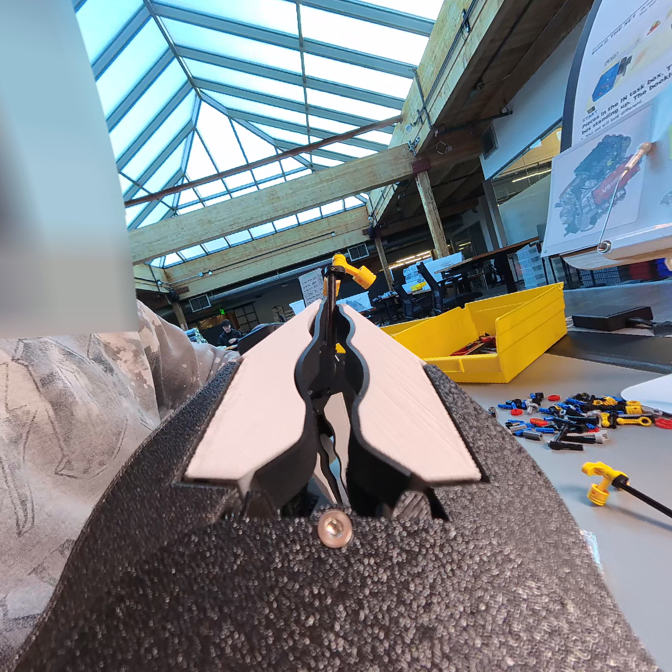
The estimated depth of the black axle at [330, 299] from the camera is 0.13 meters.
The point at [349, 6] sits 3.92 meters from the camera.
The depth of the silver screw at [335, 528] is 0.05 meters.
Of the point at [341, 64] and the point at [442, 301], the more distant from the viewpoint is the point at [341, 64].
Looking through the camera, the point at [395, 37] is about 4.28 meters away.
Between the black axle at [330, 299] and the silver screw at [335, 528], the distance is 0.10 meters.
